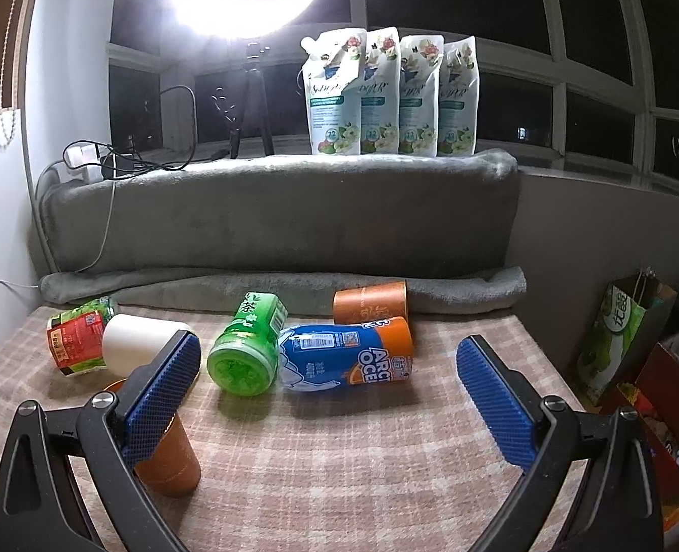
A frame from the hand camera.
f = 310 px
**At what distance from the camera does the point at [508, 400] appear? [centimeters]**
7.5

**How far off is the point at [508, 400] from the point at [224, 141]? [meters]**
1.265

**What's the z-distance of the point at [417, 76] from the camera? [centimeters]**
41.9

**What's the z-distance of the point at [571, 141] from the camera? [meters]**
1.002

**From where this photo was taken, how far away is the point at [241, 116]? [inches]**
16.4

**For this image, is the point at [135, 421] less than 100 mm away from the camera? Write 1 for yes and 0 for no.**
1

